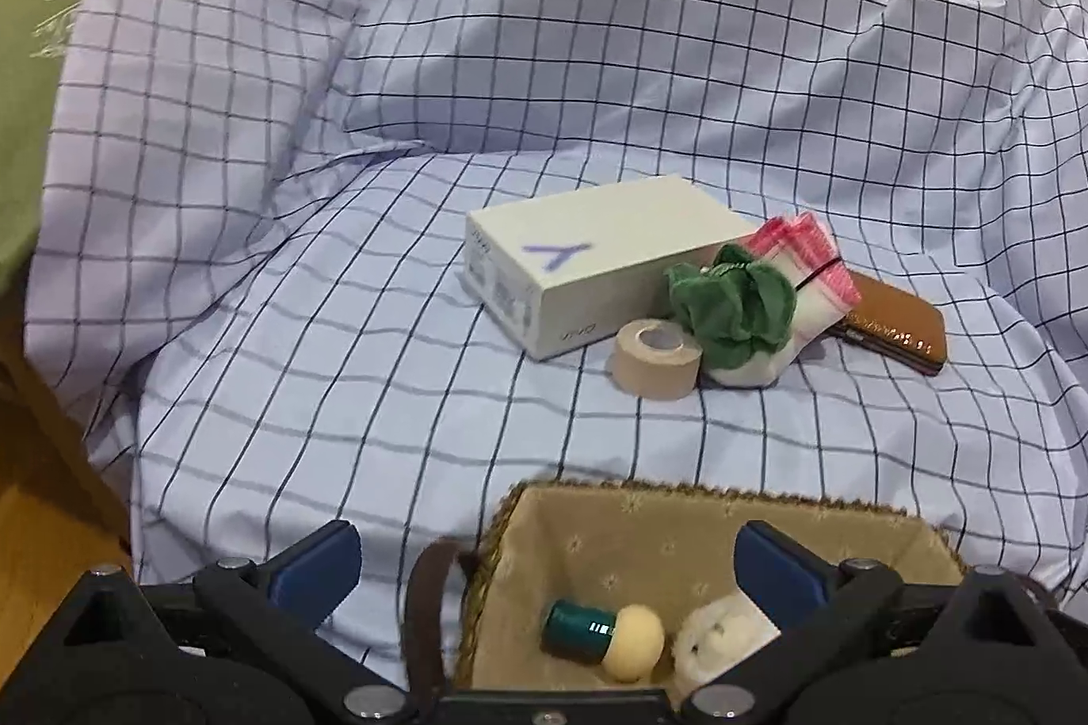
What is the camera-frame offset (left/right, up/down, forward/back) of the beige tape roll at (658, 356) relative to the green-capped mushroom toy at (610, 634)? Right: 29 millimetres, up: 135 millimetres, forward: 46 millimetres
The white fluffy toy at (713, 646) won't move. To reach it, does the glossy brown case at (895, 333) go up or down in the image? Down
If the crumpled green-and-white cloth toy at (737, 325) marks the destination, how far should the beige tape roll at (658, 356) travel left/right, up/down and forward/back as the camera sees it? Right: 41 millimetres, up: 16 millimetres, back: 13 millimetres
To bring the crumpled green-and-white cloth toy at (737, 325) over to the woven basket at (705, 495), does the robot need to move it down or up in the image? Down
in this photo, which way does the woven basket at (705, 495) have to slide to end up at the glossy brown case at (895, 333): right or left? Right
